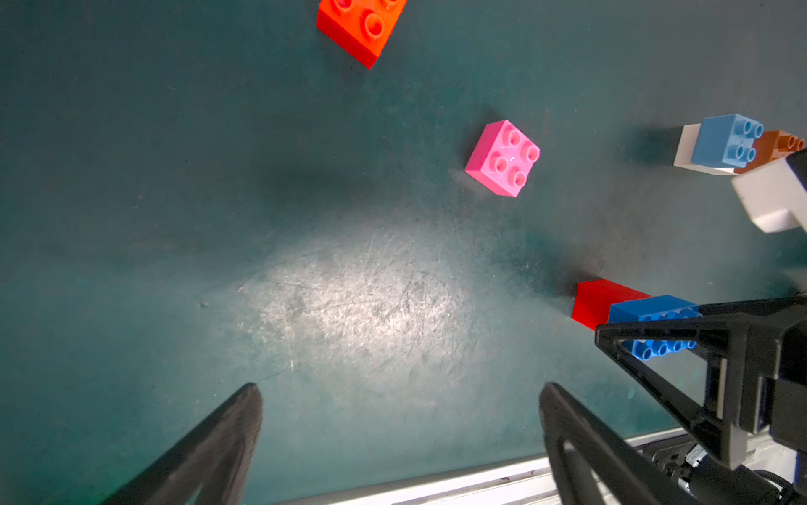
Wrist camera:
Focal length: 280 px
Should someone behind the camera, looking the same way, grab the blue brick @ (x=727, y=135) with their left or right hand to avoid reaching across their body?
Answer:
right
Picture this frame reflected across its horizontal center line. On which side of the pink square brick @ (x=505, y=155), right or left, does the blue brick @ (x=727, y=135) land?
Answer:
right
